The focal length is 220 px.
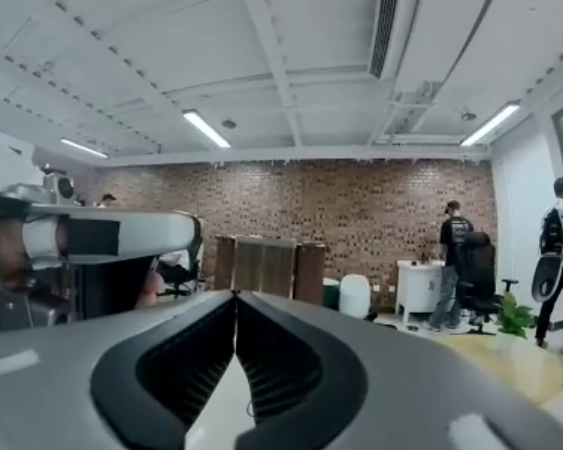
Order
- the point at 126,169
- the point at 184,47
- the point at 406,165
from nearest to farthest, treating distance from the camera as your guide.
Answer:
the point at 184,47
the point at 406,165
the point at 126,169

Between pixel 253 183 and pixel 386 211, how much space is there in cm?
233.2

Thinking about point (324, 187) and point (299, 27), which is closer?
point (299, 27)

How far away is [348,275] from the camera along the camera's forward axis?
343.3cm

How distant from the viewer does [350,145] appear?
3.770 metres

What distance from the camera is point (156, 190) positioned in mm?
4422

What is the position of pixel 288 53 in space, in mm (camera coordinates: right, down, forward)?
(142, -1716, 1905)

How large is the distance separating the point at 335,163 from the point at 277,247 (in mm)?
2010

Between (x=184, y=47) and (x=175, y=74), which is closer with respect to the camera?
(x=184, y=47)

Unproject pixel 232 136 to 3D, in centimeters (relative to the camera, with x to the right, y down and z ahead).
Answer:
(-90.6, -166.4, 397.6)

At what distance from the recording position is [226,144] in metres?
3.422

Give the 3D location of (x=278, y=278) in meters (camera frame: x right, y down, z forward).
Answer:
(-0.026, 0.624, 2.648)

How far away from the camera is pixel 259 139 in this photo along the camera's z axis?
13.207 ft

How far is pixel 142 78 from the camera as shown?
209.5 cm

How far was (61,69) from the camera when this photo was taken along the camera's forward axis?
1.601 metres

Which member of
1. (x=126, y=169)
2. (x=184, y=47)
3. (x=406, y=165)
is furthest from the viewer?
(x=126, y=169)

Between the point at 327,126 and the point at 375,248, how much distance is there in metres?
2.120

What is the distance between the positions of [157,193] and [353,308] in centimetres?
428.0

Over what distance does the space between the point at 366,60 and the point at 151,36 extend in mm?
2251

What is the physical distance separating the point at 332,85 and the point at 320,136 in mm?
1384

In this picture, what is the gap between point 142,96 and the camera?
2.357m

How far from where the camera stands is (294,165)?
395.3cm

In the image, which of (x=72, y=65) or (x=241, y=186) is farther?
(x=241, y=186)
